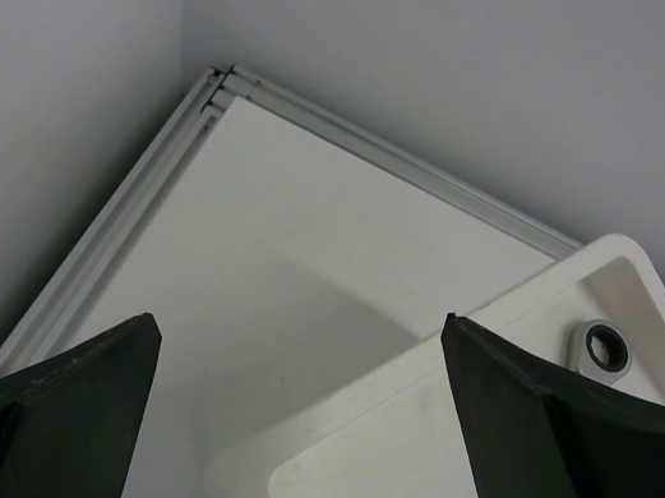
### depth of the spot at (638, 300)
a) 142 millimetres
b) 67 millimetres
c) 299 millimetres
c)

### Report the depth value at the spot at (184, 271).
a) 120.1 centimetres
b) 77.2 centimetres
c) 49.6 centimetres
c)

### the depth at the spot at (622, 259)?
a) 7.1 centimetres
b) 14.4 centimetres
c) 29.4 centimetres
c)

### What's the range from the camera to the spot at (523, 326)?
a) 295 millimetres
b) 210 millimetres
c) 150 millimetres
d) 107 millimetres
a)

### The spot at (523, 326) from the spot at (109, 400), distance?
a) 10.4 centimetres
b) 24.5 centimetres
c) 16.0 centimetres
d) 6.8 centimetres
b)

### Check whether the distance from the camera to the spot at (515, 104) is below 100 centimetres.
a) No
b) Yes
b)

